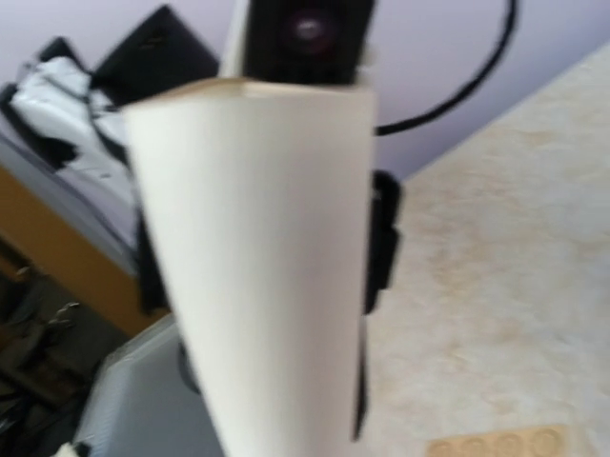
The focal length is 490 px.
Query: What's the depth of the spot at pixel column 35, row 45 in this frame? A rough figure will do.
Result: Approximately 24 in
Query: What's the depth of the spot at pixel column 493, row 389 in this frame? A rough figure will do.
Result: Approximately 15 in
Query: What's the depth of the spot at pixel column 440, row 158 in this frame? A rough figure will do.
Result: Approximately 26 in
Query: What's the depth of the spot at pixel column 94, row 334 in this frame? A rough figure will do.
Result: Approximately 143 in
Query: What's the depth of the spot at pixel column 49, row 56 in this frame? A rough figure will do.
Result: Approximately 16 in
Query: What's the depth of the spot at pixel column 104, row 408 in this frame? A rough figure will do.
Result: Approximately 33 in
